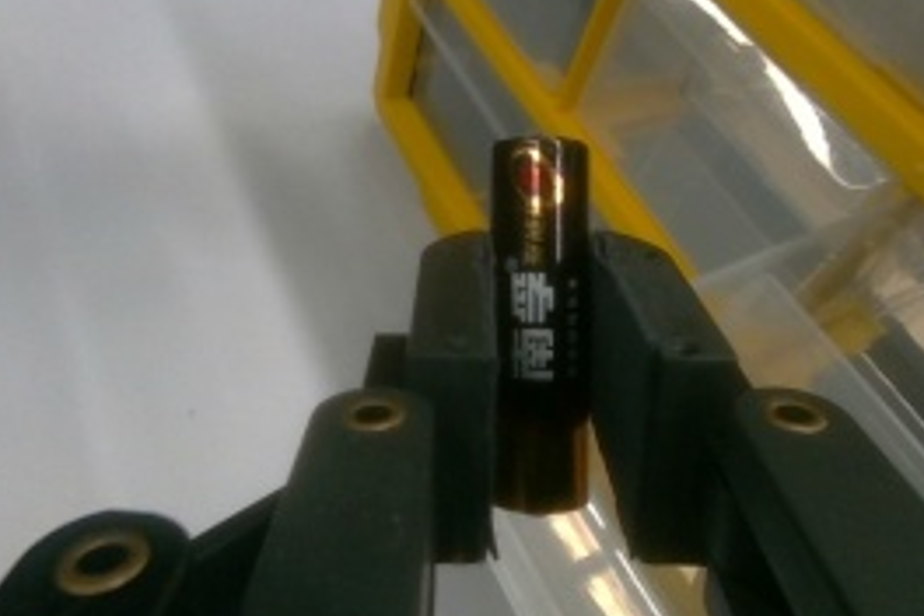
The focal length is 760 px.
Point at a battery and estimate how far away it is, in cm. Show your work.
Location: (537, 180)
Endpoints: (539, 138), (539, 512)
Apparent span = 512 - 138 = 374 px
Real span: about 4.5 cm
Distance from the camera = focal length * real span / apparent span = 760 * 4.5 / 374 = 9.1 cm
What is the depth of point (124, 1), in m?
0.471
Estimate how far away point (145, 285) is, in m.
0.351
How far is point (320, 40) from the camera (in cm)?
49.1
